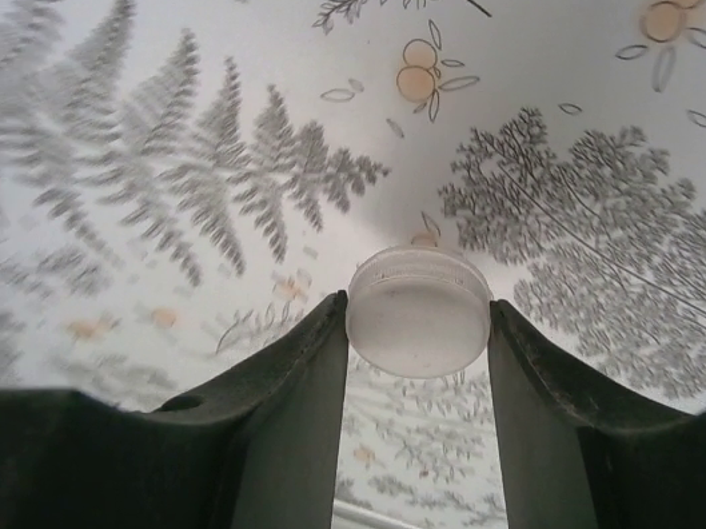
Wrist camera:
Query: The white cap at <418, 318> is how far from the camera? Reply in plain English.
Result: In camera coordinates, the white cap at <418, 318> has a depth of 13 cm.
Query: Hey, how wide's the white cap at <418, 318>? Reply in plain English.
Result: The real-world width of the white cap at <418, 318> is close to 4 cm.
